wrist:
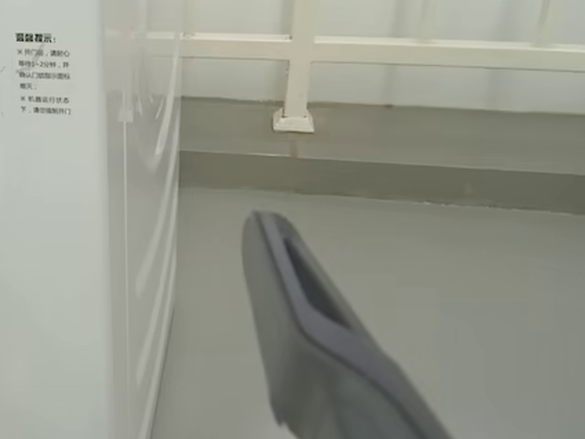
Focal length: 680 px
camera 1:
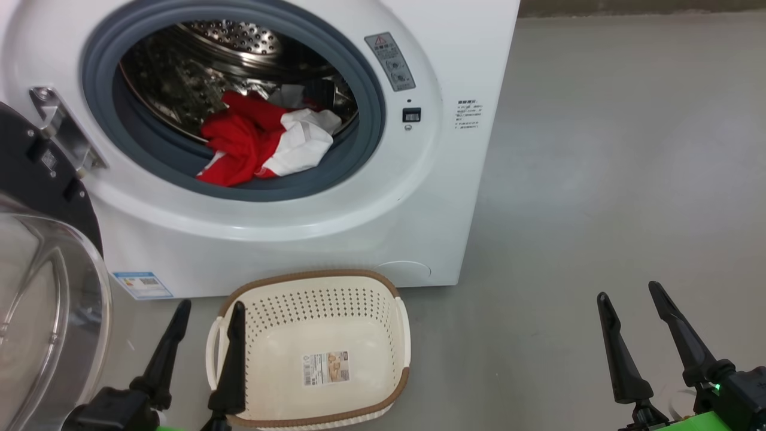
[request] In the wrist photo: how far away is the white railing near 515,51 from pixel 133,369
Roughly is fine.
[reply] roughly 863 millimeters
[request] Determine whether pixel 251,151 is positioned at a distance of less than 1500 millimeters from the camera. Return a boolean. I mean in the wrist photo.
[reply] true
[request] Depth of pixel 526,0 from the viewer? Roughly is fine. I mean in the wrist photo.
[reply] roughly 1186 millimeters
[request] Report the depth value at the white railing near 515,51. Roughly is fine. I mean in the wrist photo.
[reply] roughly 1151 millimeters
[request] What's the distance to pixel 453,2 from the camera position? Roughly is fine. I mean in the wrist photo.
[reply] roughly 1173 millimeters
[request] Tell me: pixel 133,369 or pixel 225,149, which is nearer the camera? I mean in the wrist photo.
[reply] pixel 133,369
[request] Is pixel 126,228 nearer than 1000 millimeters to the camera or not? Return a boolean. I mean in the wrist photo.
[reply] true
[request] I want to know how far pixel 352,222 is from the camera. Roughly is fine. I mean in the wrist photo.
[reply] roughly 1112 millimeters
